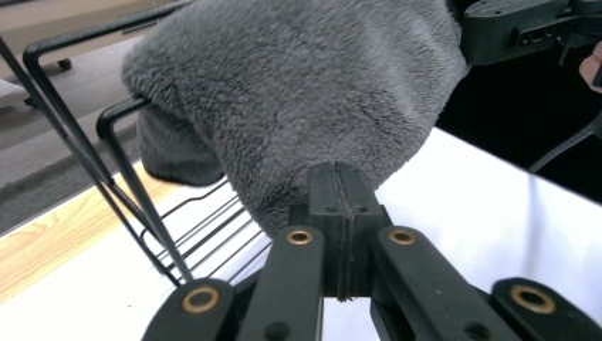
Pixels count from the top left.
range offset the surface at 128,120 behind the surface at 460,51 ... 1264mm.
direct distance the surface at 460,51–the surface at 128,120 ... 1557mm.
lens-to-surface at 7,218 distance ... 1032mm.
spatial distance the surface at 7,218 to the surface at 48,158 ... 280mm.
